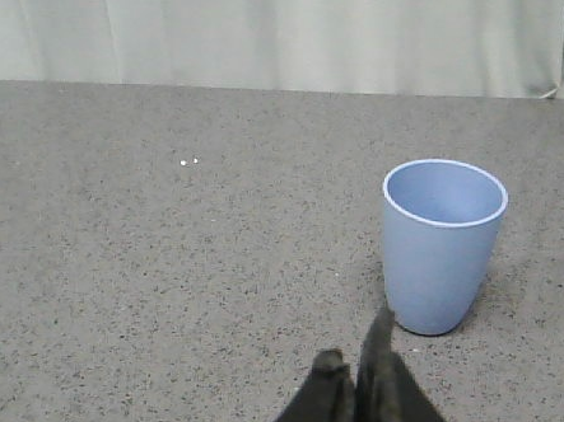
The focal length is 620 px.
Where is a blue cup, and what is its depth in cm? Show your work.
Pixel: (444, 206)
Opposite edges: (442, 334), (446, 161)
Size in the image = sqrt((446 - 442)**2 + (334 - 161)**2) = 173 px
True size ~ 11.9 cm
Distance from the camera = focal length * true size / size in the image = 620 * 11.9 / 173 = 42.6 cm
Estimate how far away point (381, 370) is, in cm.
11.0
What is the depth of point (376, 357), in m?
0.116
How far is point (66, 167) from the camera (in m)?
0.591
